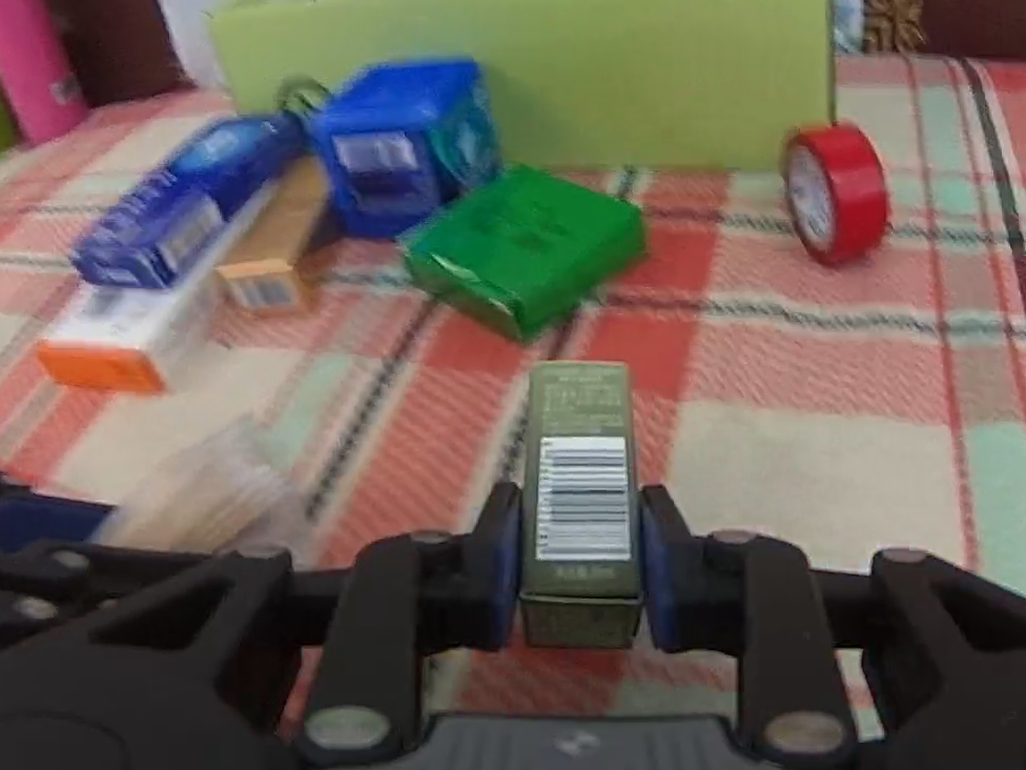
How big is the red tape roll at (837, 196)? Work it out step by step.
Real size ≈ 4.7 cm
Opposite edges: (824, 125), (848, 263)
Size in the image = √((848 − 824)² + (263 − 125)²) = 140 px
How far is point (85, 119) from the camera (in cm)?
56.5
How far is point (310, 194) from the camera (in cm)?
30.4
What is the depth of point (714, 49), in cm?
27.8
